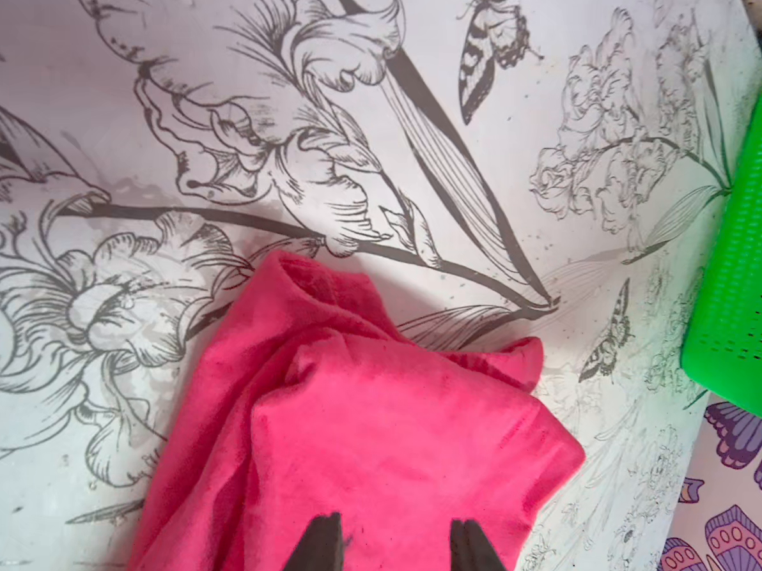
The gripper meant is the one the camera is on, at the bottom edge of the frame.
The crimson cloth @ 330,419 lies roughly 61 mm from the fingertips.
